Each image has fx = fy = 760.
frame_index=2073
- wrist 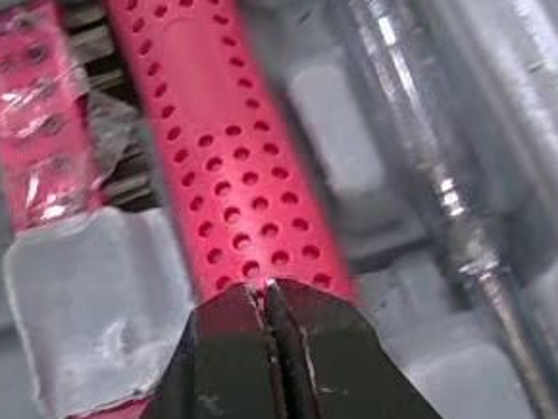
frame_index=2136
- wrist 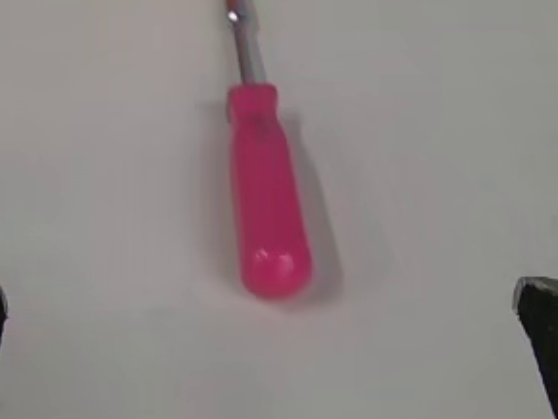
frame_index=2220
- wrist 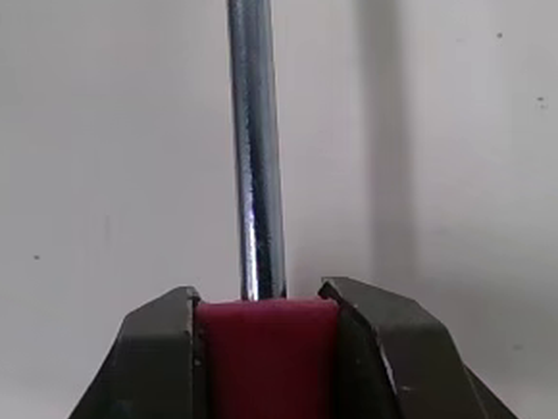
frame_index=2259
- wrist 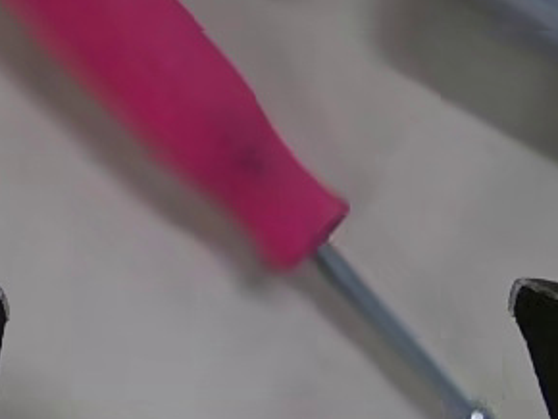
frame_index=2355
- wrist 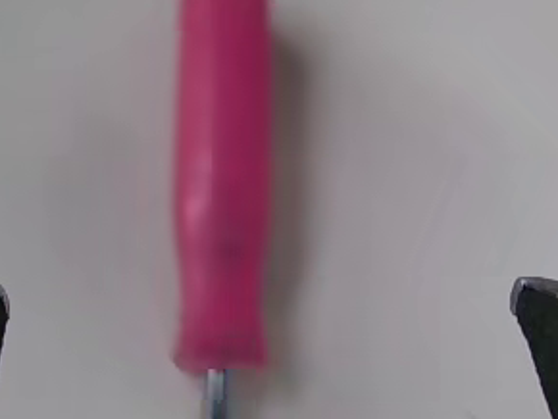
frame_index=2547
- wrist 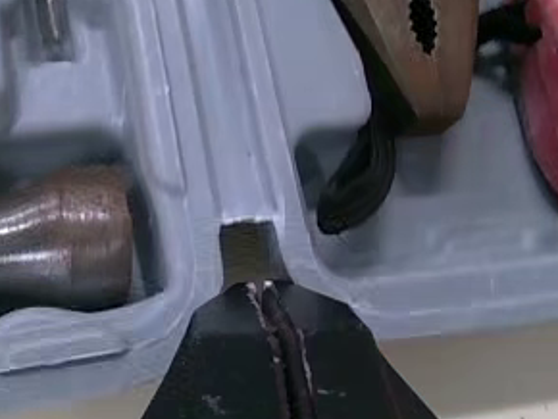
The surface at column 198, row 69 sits 10.6 centimetres from the camera.
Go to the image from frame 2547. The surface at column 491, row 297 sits 10.8 centimetres from the camera.
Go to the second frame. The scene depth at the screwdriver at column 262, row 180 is 22.3 centimetres.
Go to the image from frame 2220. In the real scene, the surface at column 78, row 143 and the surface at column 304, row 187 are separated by 4.0 centimetres, point to point.
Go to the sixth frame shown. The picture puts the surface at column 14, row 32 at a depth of 10.3 centimetres.
